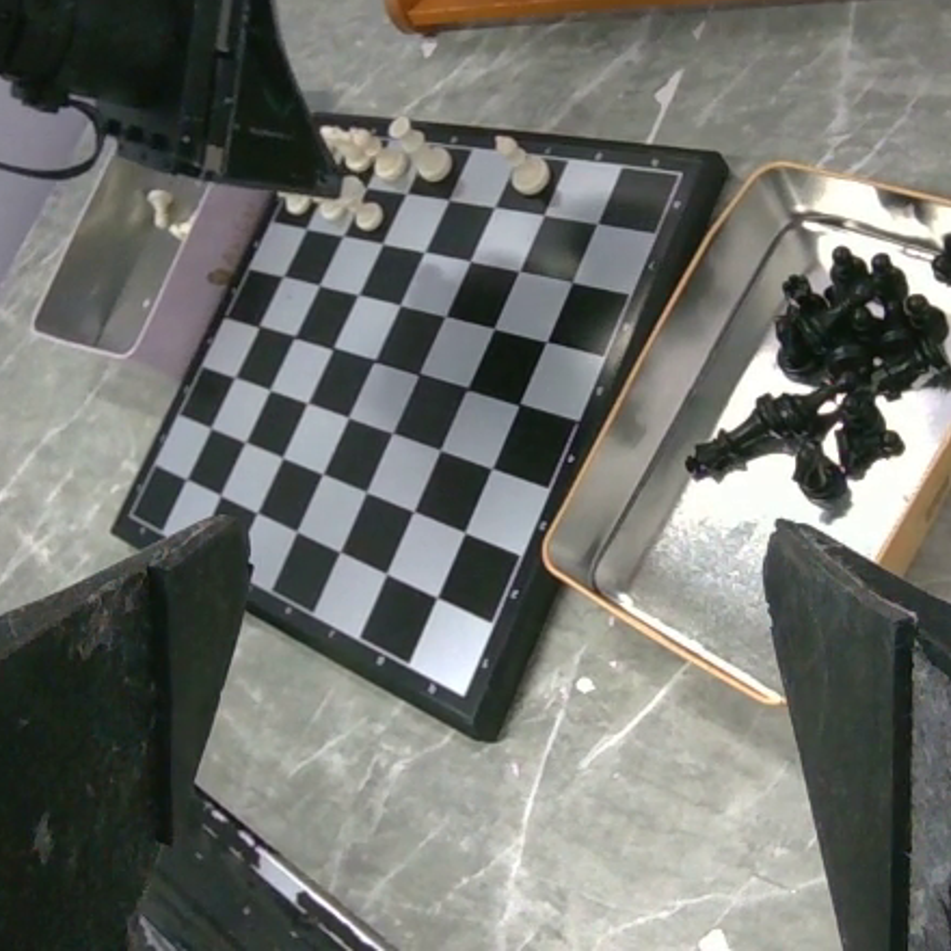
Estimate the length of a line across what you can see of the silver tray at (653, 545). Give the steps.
Physical size ~ 20.4 cm
Opposite edges: (673, 650), (918, 192)
Size in the image = sqrt((918 - 673)**2 + (650 - 192)**2) = 519 px
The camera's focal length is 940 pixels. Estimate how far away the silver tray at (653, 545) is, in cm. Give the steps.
Distance from the camera = focal length * physical size / size in the image = 940 * 20.4 / 519 = 36.9 cm
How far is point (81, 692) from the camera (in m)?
0.095
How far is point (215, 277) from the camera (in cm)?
56.4
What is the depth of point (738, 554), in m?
0.382
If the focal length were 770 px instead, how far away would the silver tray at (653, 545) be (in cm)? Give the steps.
Distance from the camera = focal length * physical size / size in the image = 770 * 20.4 / 519 = 30.3 cm
